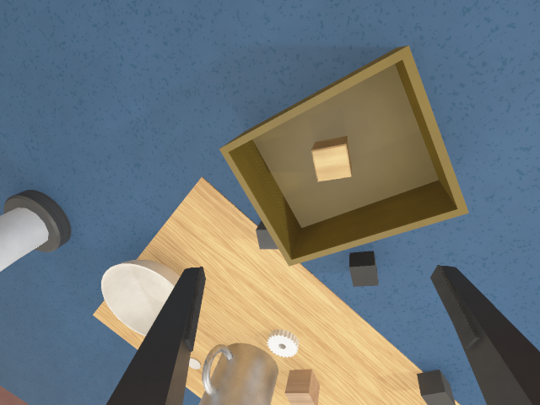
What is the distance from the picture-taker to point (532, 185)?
25.2 cm

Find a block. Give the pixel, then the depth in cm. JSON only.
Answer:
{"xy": [332, 159], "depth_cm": 25.3}

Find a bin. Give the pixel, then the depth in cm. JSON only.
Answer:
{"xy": [378, 156], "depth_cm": 27.1}

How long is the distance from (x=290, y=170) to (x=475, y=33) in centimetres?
17.7

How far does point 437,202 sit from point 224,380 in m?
0.333

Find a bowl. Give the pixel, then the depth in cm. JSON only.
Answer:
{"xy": [137, 292], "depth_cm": 42.8}

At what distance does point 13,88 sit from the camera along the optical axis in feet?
1.127

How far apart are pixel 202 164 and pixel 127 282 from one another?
218 mm

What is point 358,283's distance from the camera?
1.013 feet

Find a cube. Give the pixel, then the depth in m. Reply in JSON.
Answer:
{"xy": [264, 238], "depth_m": 0.315}

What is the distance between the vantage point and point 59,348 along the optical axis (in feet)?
1.914

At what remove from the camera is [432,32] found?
0.225 m

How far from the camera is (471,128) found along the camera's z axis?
24.5 centimetres

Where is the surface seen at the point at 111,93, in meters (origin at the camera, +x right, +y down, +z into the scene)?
(-0.166, -0.115, 0.315)

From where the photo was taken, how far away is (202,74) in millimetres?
282

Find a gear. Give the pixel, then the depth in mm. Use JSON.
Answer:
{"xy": [283, 342], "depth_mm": 398}

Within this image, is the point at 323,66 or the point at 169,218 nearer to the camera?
the point at 323,66

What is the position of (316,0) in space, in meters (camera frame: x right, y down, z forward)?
(0.037, -0.158, 0.234)

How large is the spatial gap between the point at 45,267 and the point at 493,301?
61.2cm

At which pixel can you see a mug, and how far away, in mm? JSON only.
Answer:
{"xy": [239, 376], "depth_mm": 388}

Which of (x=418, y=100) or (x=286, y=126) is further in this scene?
(x=286, y=126)

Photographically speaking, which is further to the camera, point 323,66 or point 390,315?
point 390,315

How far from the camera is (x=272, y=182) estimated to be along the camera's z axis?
300 mm
